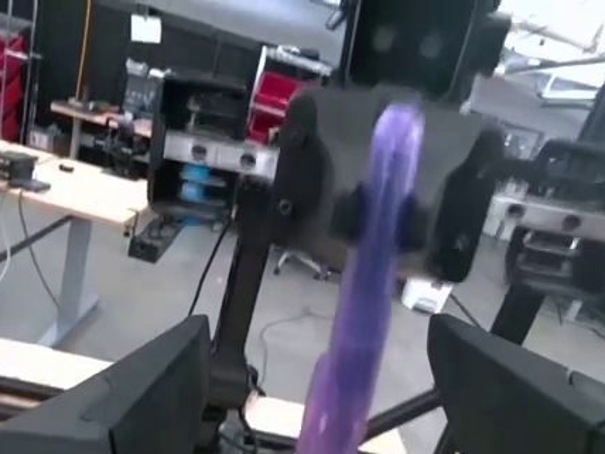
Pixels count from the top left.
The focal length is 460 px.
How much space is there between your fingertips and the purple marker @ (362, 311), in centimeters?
1.4 centimeters
